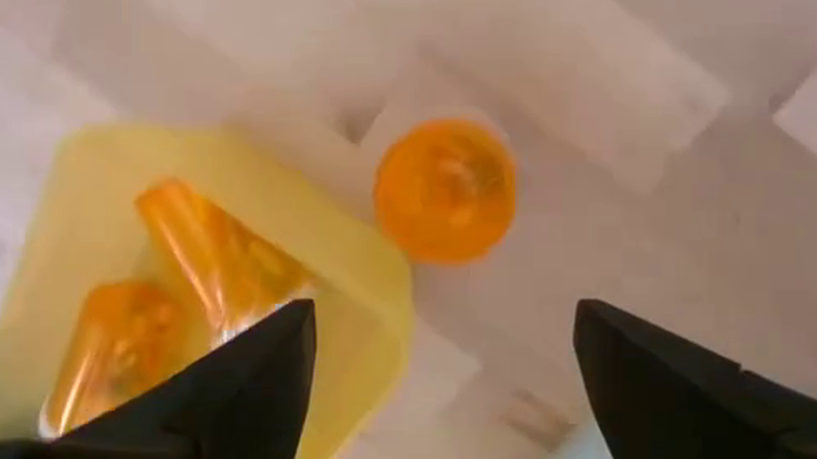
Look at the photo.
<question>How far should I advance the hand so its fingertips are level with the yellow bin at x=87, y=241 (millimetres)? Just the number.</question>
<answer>88</answer>
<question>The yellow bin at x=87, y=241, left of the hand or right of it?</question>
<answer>left</answer>
